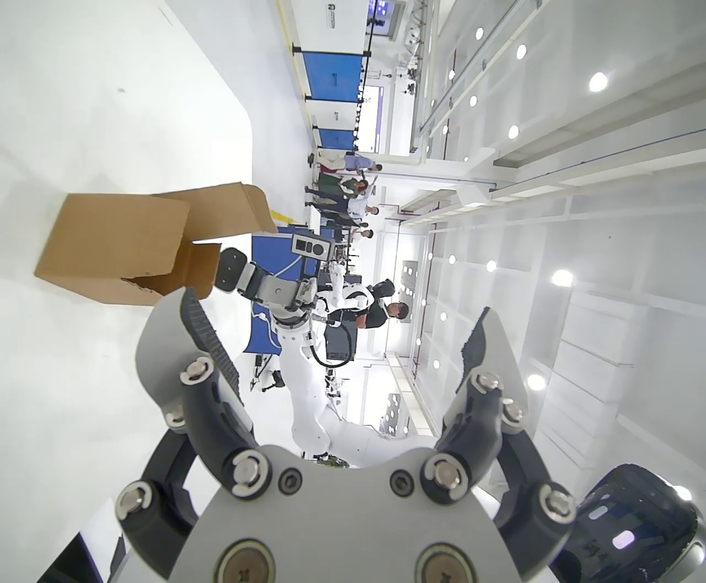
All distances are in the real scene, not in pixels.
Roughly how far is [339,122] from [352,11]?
8.114 feet

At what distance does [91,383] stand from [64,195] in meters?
0.185

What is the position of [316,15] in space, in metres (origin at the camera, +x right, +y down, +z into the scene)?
(-0.326, -3.444, 2.985)

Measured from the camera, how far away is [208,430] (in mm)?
66

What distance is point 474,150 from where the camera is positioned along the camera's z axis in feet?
18.022

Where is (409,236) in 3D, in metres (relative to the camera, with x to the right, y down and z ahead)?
(1.845, -1.744, 7.345)

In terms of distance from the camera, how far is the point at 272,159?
3158 millimetres

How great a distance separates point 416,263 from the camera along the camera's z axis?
24.317 feet

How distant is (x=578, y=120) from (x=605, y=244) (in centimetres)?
191.3

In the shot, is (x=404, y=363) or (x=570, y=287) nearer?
(x=570, y=287)

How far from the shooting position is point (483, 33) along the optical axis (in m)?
4.357

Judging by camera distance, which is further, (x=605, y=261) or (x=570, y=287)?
(x=570, y=287)

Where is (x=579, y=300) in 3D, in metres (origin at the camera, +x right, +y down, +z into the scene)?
(3.877, 0.029, 4.152)

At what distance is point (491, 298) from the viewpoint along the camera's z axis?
556.4 centimetres

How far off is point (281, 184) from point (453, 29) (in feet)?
17.915

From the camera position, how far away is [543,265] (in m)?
4.677

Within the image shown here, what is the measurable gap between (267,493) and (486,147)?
6619mm

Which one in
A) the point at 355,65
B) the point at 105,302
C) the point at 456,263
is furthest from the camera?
the point at 456,263

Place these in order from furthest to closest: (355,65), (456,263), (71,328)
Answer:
(456,263) → (355,65) → (71,328)

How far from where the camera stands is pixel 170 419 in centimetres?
7.5

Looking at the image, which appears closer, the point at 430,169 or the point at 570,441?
the point at 570,441

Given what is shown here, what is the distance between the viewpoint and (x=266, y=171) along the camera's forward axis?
2951 mm

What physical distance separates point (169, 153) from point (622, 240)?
552.9 cm
